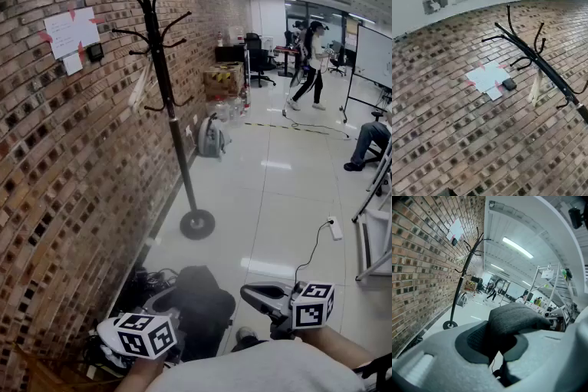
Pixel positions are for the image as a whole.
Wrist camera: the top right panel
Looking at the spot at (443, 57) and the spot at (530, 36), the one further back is the spot at (530, 36).
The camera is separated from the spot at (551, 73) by 2.8 ft.
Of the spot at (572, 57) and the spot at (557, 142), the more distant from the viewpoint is the spot at (572, 57).
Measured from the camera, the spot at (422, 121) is 3.0 ft away.
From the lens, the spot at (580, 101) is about 4.0 ft away.
